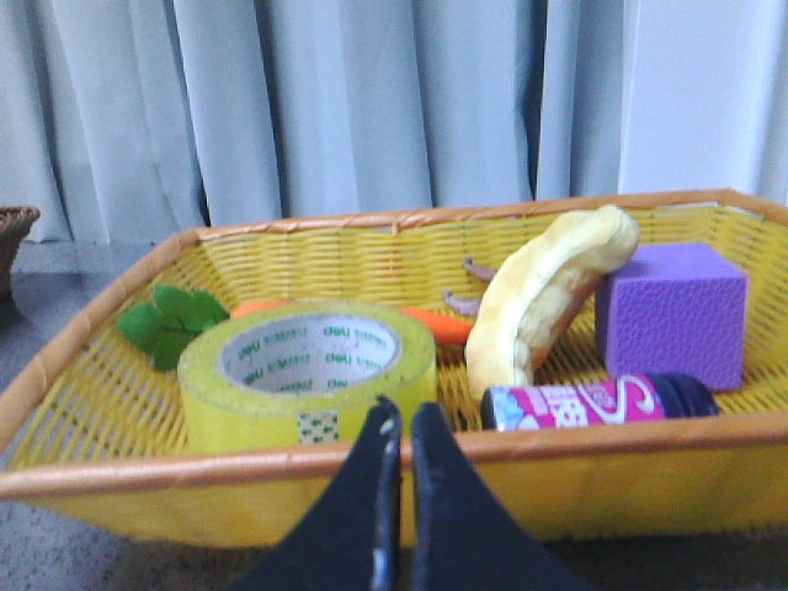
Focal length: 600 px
Question: If a sheet slid horizontally across the camera's lens and covered the tape before the banana, which side did it come in from, left or right?
Answer: left

Question: After releasing the banana, which way in the camera image should the wrist move to get to the tape, right or left?
Answer: left

